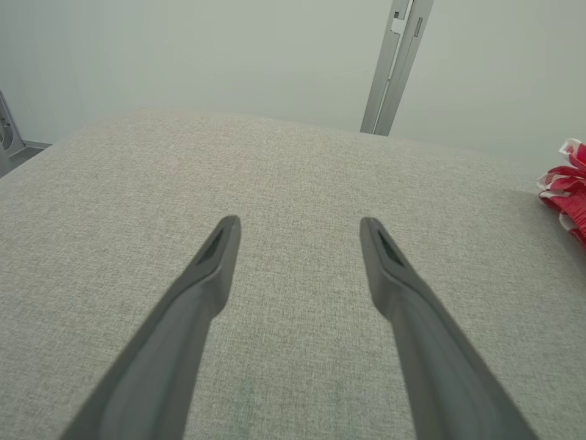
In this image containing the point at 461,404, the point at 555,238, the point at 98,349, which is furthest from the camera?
the point at 555,238

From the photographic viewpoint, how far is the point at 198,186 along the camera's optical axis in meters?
0.28

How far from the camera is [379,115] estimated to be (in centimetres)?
70.4

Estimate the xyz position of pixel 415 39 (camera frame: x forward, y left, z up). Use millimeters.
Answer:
(594, -255, 375)

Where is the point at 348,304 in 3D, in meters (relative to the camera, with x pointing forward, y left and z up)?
(0.197, -0.037, -0.056)

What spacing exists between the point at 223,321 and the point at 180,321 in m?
0.12

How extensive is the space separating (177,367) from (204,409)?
0.357 feet

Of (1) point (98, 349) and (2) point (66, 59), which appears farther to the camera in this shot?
(2) point (66, 59)

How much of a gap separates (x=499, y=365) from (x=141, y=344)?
0.20 m

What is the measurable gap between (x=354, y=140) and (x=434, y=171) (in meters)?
0.11

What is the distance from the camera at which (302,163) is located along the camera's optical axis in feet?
1.06

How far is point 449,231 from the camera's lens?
25.9 cm

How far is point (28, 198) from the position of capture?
0.25 metres

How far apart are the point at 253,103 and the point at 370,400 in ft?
2.29

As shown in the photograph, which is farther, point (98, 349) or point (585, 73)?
point (585, 73)

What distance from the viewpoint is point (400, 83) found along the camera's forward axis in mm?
652

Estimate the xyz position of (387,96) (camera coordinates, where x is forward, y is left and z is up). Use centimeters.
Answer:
(67.4, -22.1, 28.7)

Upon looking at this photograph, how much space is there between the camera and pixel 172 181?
0.28m

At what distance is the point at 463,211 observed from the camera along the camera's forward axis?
0.28m

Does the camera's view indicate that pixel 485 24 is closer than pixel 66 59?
Yes

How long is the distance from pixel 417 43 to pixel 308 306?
2.092ft

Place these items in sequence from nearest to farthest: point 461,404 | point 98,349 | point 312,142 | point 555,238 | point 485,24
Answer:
point 461,404, point 98,349, point 555,238, point 312,142, point 485,24

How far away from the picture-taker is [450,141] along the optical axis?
71.9 centimetres
